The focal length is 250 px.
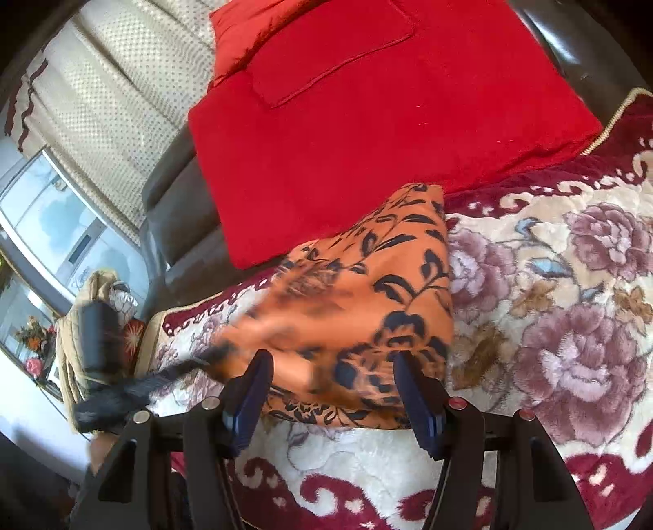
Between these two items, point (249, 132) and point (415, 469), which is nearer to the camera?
point (415, 469)

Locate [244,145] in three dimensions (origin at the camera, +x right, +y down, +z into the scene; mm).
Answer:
(-200, -325, 495)

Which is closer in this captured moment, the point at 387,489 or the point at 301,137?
the point at 387,489

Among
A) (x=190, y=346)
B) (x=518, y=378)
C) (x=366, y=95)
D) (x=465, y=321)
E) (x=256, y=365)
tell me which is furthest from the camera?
(x=190, y=346)

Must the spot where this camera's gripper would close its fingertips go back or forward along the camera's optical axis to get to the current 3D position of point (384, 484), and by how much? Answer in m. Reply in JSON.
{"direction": "forward", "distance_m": 0.042}

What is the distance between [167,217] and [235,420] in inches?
38.32

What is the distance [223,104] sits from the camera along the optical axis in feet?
1.554

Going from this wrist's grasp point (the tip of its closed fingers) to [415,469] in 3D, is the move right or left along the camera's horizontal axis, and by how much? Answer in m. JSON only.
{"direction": "right", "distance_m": 0.073}

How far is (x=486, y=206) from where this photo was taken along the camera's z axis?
31.1cm

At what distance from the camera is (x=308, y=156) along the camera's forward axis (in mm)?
465

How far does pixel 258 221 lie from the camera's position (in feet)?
1.816

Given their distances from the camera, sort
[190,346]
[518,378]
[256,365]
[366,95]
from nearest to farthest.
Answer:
[256,365]
[518,378]
[366,95]
[190,346]

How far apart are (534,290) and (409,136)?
33.6 centimetres

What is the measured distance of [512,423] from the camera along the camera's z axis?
6.2 cm

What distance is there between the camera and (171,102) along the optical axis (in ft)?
1.972

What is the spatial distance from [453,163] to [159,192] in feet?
3.154

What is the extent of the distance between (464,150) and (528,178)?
124 millimetres

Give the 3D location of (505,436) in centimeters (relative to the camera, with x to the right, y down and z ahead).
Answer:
(6.0, 5.2, 5.9)

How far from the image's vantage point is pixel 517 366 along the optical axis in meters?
0.174

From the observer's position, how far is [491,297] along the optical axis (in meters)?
0.232

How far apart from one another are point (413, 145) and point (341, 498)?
523 mm

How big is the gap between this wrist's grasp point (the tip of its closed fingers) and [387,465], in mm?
148

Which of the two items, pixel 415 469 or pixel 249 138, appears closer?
pixel 415 469

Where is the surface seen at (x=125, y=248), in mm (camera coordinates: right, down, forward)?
(-1084, -196, 987)

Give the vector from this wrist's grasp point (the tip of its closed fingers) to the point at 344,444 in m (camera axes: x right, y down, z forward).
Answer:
(0.013, 0.126, 0.089)

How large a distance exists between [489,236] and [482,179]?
0.145 metres

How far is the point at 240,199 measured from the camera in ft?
1.799
